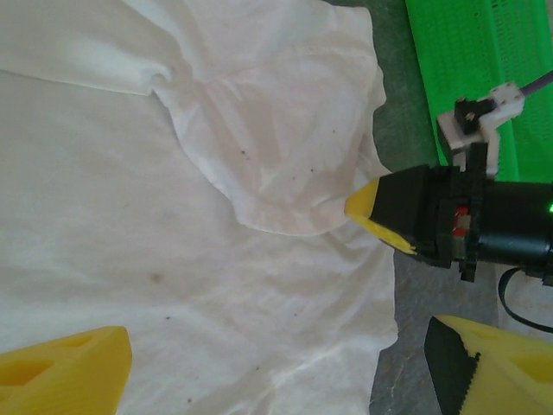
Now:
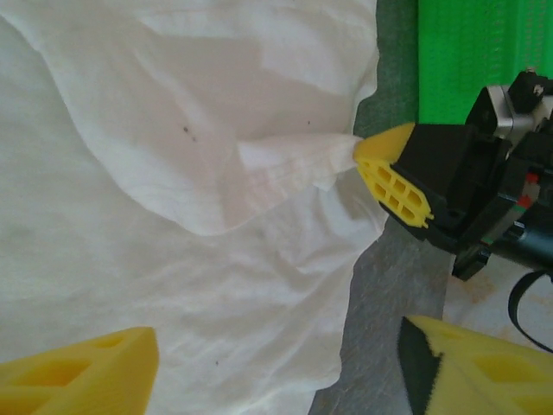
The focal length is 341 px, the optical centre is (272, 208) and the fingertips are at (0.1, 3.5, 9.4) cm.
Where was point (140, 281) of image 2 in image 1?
[236, 248]
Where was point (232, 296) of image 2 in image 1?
[299, 263]
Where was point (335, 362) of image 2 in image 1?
[391, 323]
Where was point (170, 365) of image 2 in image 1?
[263, 313]
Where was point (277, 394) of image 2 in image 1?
[345, 348]
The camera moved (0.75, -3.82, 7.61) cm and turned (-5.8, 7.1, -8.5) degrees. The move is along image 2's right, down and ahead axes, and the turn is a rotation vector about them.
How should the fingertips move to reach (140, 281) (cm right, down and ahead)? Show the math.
In image 1: (236, 248)
Lens distortion: small
Corrected for the turn = (236, 248) rotated by (5.8, -7.1, 8.5) degrees = (190, 205)
Shift in y = 205 − 281 = -76 px
Pixels from centre = 205 − 208 = -3 px
Depth = (focal length × move down − pixels from centre × move ahead) / shift = (341 × (-3.82) − (-3) × 7.61) / (-76) = (-1302.62 − (-22.83)) / (-76) = -1279.79 / (-76) = 16.8 cm
Right of the camera = (x − centre x) × depth / focal length = (140 − 272) × 16.8 / 341 = -6.5 cm
Down from the camera = (y − centre y) × depth / focal length = (281 − 208) × 16.8 / 341 = 3.6 cm
From the fingertips = (right, down, depth) − fingertips = (-6.5, 3.6, 16.8) − (0.1, 3.5, 9.4) = (-6.6, 0.1, 7.4) cm
Between the fingers? no
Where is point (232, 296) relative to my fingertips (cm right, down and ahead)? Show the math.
In image 1: (299, 263)
Lens distortion: small
Corrected for the turn = (299, 263) rotated by (5.8, -7.1, 8.5) degrees = (251, 228)
Shift in y = 228 − 296 = -68 px
Pixels from centre = 228 − 208 = 20 px
Depth = (focal length × move down − pixels from centre × move ahead) / shift = (341 × (-3.82) − 20 × 7.61) / (-68) = (-1302.62 − 152.2) / (-68) = -1454.82 / (-68) = 21.4 cm
Right of the camera = (x − centre x) × depth / focal length = (232 − 272) × 21.4 / 341 = -2.5 cm
Down from the camera = (y − centre y) × depth / focal length = (296 − 208) × 21.4 / 341 = 5.5 cm
From the fingertips = (right, down, depth) − fingertips = (-2.5, 5.5, 21.4) − (0.1, 3.5, 9.4) = (-2.6, 2.0, 12.0) cm
Between the fingers? no
